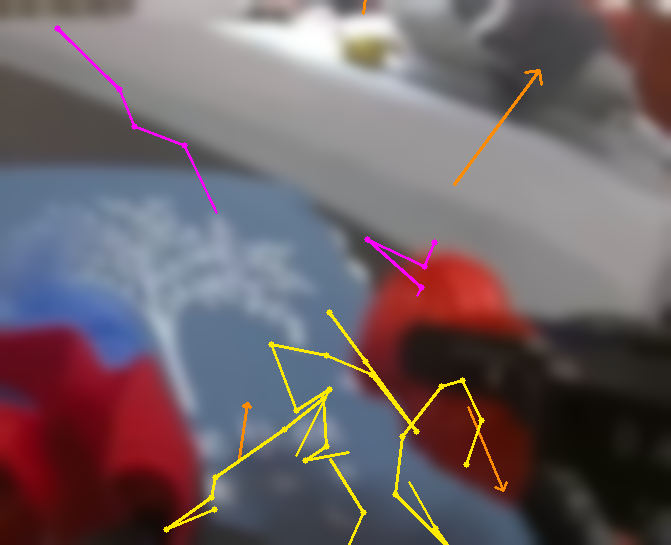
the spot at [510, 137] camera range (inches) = 50.3
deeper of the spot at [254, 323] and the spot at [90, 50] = spot at [90, 50]
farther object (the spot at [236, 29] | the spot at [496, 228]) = spot at [236, 29]
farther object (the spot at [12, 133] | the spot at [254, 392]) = spot at [12, 133]
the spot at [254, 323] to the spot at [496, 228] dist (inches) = 17.4
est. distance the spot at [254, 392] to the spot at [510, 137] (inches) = 45.5
